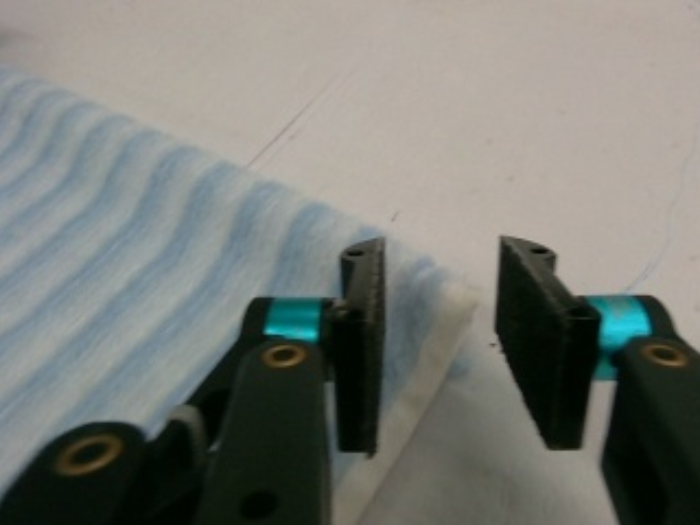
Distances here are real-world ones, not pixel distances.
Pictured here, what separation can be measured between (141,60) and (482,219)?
0.585 feet

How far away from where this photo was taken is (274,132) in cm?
18.2

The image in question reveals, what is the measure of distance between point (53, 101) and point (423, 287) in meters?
0.181

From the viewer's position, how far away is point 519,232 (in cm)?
13.8

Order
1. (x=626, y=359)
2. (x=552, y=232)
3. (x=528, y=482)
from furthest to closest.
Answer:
(x=552, y=232), (x=528, y=482), (x=626, y=359)

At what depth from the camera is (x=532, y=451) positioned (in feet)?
0.343

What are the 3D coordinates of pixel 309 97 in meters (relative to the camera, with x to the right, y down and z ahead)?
(-0.015, -0.065, 0.190)

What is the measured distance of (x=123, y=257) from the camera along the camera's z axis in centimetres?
15.0

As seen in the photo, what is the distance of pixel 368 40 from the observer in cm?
20.7

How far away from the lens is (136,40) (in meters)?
0.237

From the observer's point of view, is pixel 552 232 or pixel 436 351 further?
pixel 552 232

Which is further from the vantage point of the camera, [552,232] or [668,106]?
[668,106]

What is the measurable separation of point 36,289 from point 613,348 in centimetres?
16.2

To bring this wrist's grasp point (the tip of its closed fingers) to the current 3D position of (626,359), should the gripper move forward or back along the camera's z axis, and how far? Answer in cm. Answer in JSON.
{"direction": "back", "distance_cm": 4.8}

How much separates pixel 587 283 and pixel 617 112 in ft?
0.242

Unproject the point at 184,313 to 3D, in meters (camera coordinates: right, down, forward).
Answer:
(-0.042, 0.013, 0.127)

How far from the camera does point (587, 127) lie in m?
0.157

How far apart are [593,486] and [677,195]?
91mm

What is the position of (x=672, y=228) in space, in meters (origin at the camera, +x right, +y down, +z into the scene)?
(0.094, -0.010, 0.130)

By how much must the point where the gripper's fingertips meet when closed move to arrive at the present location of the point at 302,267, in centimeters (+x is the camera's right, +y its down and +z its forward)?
(-3.1, -0.5, 1.6)

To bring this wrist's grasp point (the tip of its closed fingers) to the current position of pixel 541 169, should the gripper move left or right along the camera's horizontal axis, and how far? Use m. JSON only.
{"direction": "right", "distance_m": 0.043}

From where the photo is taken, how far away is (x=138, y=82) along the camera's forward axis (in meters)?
0.216

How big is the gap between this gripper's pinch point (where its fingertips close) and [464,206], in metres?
0.047

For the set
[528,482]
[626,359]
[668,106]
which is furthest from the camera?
[668,106]

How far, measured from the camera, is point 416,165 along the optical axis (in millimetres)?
160

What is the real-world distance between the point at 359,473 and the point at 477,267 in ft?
0.208
